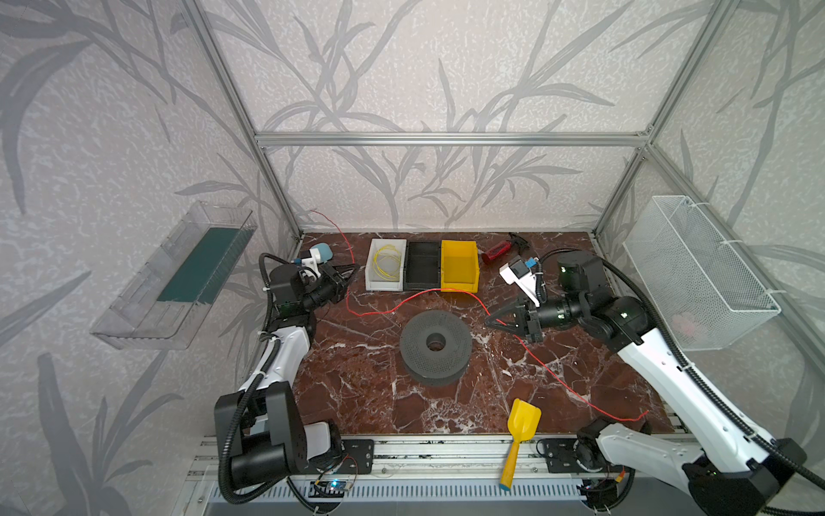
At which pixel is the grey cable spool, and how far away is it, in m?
(437, 368), 0.824 m
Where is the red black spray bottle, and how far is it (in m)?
(493, 251), 1.127 m
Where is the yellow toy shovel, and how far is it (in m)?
(524, 419), 0.800 m
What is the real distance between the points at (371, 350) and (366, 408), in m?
0.160
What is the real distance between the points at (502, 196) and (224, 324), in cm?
97.3
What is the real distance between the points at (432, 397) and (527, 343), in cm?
32.3
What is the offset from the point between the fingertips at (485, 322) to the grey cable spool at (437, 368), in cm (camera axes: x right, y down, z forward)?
-9.2, 16.1, 20.2
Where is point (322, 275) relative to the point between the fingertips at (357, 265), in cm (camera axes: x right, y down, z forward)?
-6.6, 2.2, -7.6
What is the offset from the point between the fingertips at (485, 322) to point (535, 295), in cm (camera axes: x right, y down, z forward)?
7.9, -5.9, -5.8
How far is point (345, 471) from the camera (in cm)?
73.0
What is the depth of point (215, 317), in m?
0.832
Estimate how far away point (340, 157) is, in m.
1.038
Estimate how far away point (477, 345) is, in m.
0.939
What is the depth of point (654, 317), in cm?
48.2
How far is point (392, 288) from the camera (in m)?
1.044
